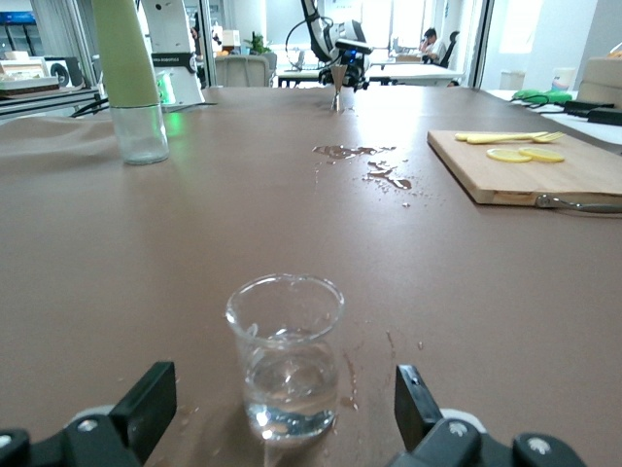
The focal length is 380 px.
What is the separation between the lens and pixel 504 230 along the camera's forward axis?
0.351 metres

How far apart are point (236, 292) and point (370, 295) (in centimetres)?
9.3

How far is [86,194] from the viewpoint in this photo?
0.447 metres

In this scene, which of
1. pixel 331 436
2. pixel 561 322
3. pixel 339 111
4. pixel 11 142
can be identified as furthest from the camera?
pixel 339 111

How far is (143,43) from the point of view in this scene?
1.725 ft

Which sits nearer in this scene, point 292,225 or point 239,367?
point 239,367

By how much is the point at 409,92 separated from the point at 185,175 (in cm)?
118.4

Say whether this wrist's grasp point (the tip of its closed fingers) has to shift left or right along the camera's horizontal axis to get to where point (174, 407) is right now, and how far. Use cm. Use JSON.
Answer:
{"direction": "left", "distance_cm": 4.4}

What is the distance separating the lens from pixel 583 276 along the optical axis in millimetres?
277

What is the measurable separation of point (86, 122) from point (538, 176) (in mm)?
879

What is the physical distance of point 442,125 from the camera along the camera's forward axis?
0.834 metres

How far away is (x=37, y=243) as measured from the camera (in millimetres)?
331

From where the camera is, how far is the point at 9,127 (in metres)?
0.756

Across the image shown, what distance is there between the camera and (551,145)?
0.587m

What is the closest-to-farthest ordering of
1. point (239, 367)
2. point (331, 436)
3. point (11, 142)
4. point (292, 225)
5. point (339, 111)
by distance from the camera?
point (331, 436)
point (239, 367)
point (292, 225)
point (11, 142)
point (339, 111)

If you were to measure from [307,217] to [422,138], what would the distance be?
42.6 cm

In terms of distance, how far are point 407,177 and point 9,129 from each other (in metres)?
0.789

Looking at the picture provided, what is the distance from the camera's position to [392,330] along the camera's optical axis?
0.743 feet

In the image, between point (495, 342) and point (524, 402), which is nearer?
point (524, 402)

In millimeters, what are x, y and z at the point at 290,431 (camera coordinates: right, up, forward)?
(-10, -85, 162)

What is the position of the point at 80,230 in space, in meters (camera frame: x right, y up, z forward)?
(-0.223, 0.005, 0.356)

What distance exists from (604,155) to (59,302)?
0.667 meters

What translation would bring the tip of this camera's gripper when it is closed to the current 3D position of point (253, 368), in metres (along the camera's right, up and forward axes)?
(-0.018, -0.003, 0.013)

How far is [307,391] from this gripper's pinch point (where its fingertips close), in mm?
15

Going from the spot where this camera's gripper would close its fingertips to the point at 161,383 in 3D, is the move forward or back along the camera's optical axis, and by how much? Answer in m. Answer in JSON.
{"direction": "back", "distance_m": 0.029}

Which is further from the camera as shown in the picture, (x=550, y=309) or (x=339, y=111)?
(x=339, y=111)

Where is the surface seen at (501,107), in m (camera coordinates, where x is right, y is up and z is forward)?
(0.541, 0.368, 1.077)
